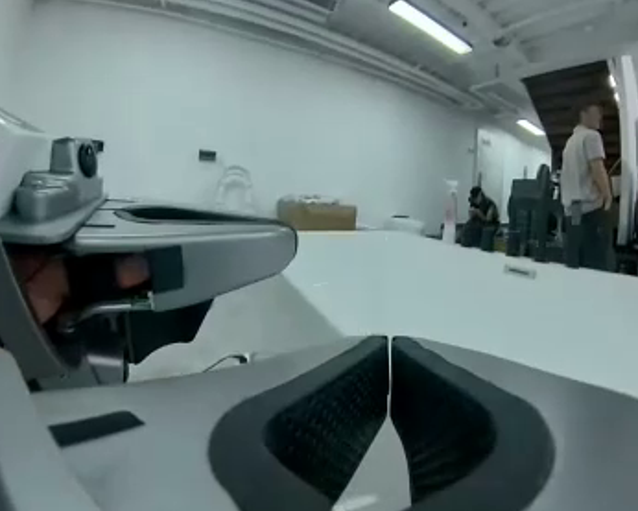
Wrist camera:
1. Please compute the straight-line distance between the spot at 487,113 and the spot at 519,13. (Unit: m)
The distance separating the spot at 487,113 and the spot at 519,13 is roughly 2.770 metres.
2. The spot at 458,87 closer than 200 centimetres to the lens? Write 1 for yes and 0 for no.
0
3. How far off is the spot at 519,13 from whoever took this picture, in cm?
Looking through the camera, the spot at 519,13 is about 170.0 centimetres away.
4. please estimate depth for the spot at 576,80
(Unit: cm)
The spot at 576,80 lies at roughly 219.1 centimetres from the camera.
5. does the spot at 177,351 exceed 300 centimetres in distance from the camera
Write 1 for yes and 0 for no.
0
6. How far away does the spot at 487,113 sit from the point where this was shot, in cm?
Measured from the camera, the spot at 487,113 is 419.3 centimetres away.
